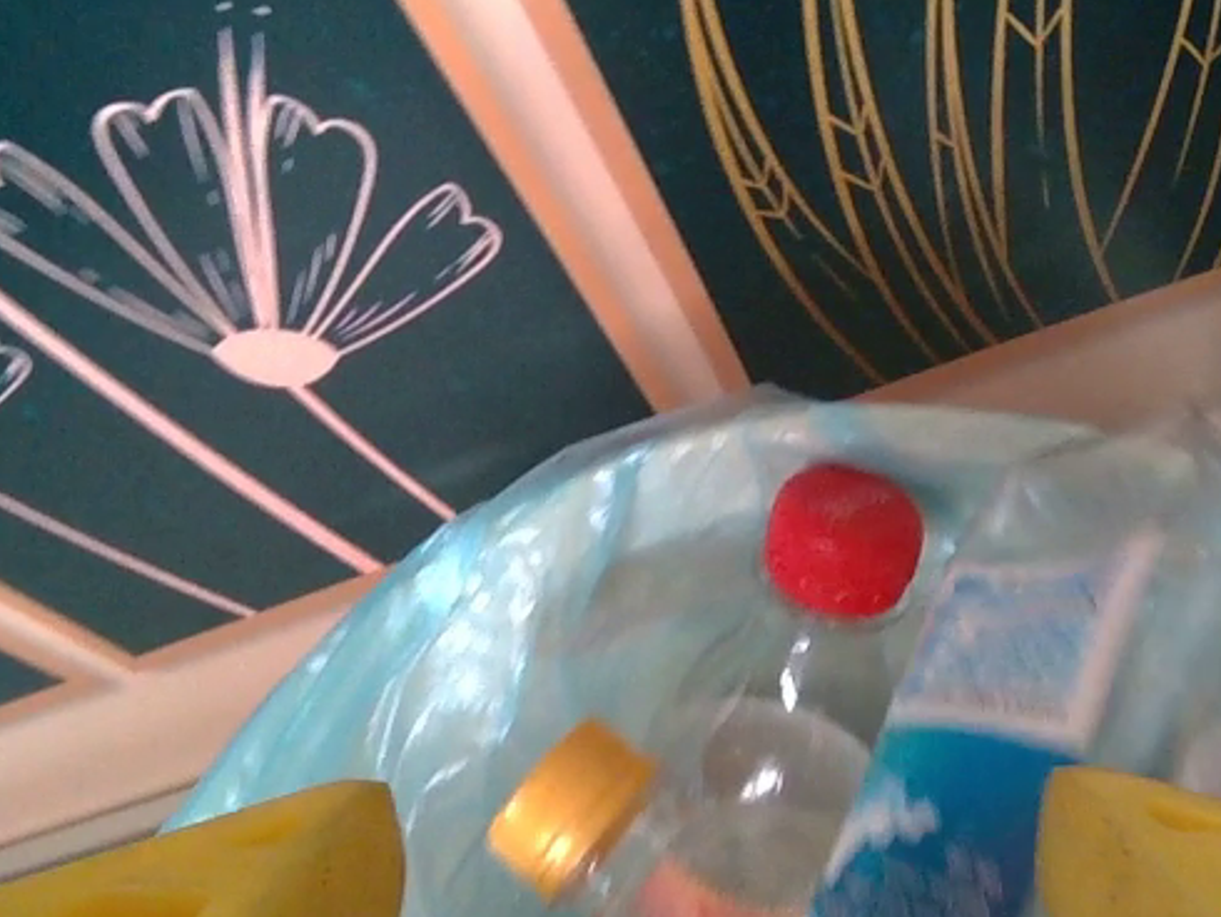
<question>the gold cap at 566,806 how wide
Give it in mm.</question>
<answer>The gold cap at 566,806 is roughly 19 mm across.</answer>
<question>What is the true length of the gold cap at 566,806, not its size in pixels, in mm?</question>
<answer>In real life, the gold cap at 566,806 is about 29 mm long.</answer>
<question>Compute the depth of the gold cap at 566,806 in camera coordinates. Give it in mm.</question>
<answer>The gold cap at 566,806 appears at a camera distance of 170 mm.</answer>
